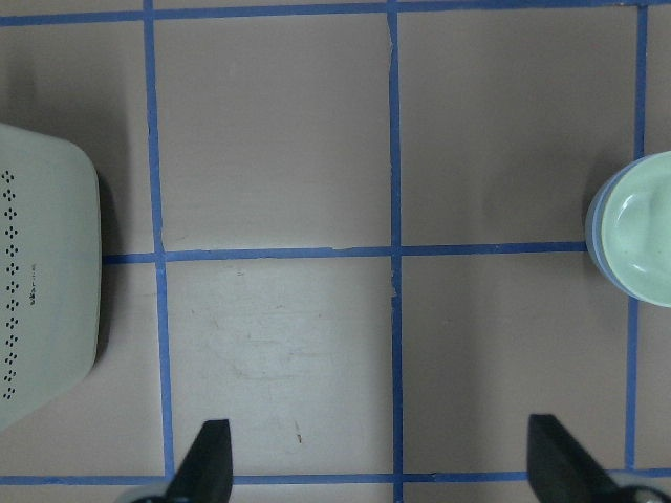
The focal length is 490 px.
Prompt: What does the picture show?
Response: A gripper's two dark fingers over a pale surface marked with a blue grid, with a pale perforated plastic object on the left and a round, light green bowl-like object on the right.

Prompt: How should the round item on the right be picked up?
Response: Grip it by the rim.

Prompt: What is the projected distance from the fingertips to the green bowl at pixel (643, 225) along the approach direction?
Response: 12.7 inches.

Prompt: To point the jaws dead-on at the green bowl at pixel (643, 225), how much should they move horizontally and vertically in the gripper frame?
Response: Right by 11.1 inches; up by 1.9 inches.

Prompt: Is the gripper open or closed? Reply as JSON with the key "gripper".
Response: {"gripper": "open"}

